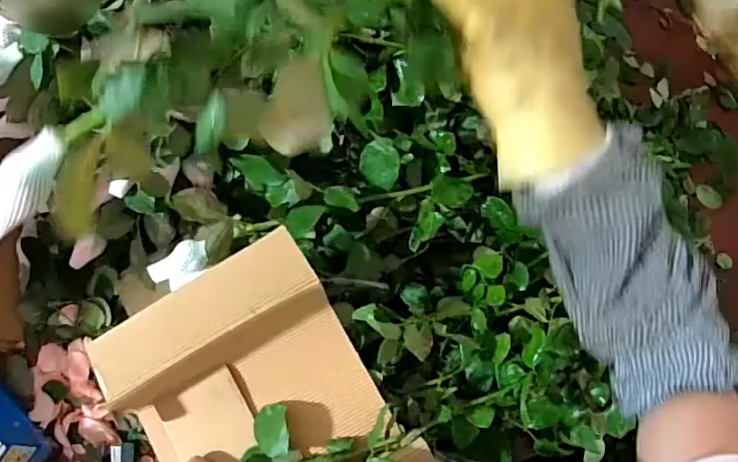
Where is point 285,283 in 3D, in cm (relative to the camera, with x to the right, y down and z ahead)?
(-7.0, 4.4, 46.1)

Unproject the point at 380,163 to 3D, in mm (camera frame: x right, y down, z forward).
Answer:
(13, -74, 604)

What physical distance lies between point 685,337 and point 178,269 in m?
0.492

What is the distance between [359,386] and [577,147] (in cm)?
28.5

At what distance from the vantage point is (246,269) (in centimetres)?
47.1

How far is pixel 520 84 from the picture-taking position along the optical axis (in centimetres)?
31.3

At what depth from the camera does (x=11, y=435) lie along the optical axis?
0.521 metres

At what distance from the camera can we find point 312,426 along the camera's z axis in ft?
1.557

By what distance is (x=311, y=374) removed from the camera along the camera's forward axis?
0.489 metres

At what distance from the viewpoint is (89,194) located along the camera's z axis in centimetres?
25.7

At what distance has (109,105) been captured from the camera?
0.829ft

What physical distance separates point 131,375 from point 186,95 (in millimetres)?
262

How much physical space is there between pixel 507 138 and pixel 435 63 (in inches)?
2.68

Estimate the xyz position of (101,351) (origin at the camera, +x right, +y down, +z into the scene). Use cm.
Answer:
(-23.7, 10.4, 44.5)

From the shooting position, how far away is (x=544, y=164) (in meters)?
0.329

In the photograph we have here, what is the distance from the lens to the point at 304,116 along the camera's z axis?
261 millimetres
